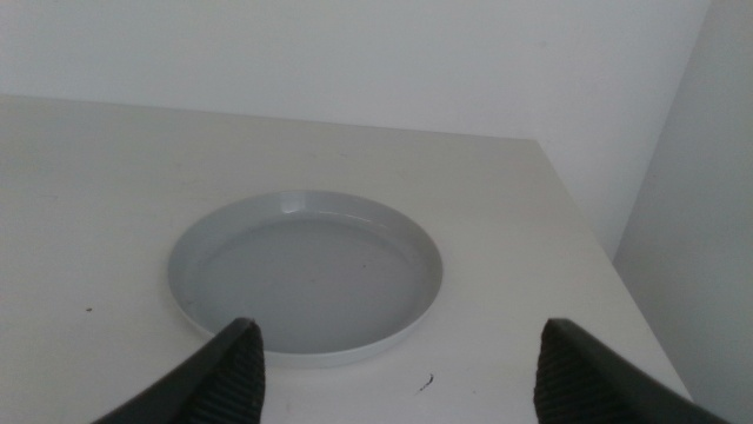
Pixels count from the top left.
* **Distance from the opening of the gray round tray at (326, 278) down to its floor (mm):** 17 mm
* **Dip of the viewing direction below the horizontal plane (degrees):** 31 deg
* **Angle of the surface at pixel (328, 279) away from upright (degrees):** 90 deg
